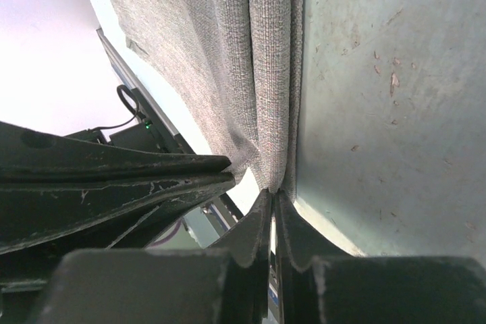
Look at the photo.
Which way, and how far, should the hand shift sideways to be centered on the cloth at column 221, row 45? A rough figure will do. Around 2 cm left.
